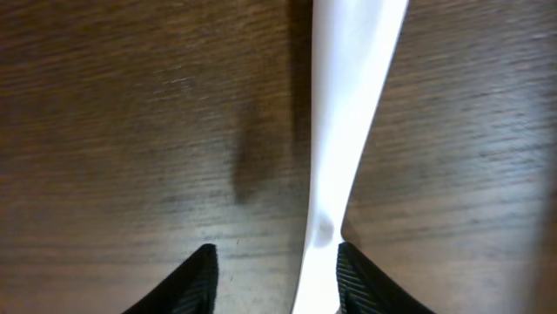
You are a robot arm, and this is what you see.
From the lens, the spot at pixel (138, 244) is about 12.4 cm away.
From the lens, the spot at pixel (345, 220) is about 10.5 cm away.
The camera sees the spot at pixel (312, 61) at a depth of 7.9 cm.
The picture puts the spot at pixel (124, 212) at a depth of 11.5 cm.
The straight-line distance between the spot at pixel (274, 259) and the spot at pixel (124, 212) is 6.5 cm.
